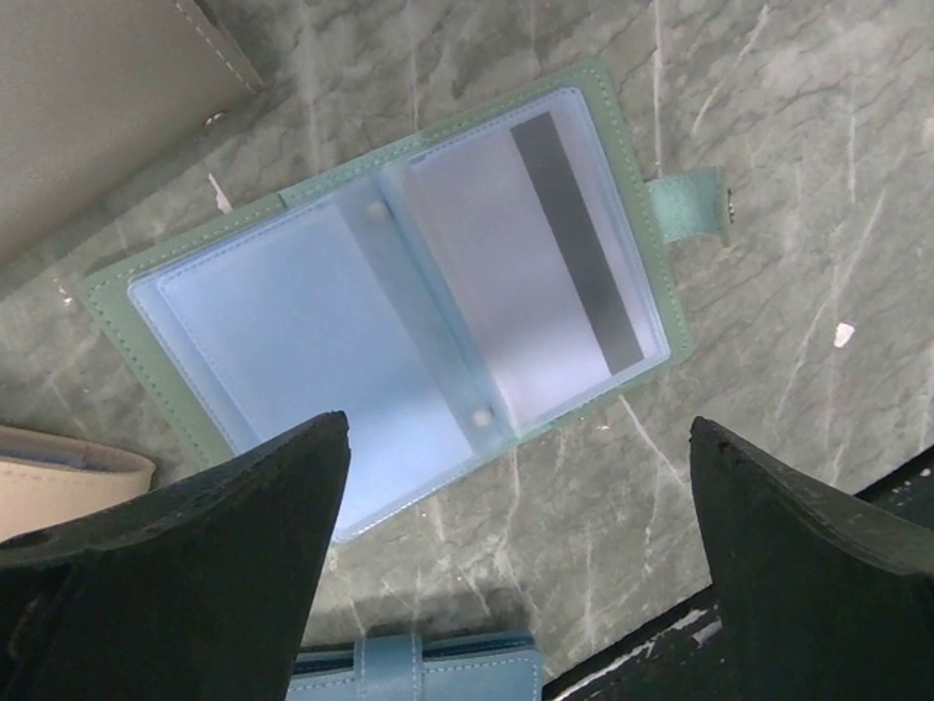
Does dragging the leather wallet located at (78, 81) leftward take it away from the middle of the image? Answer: yes
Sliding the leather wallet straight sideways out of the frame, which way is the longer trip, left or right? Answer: right
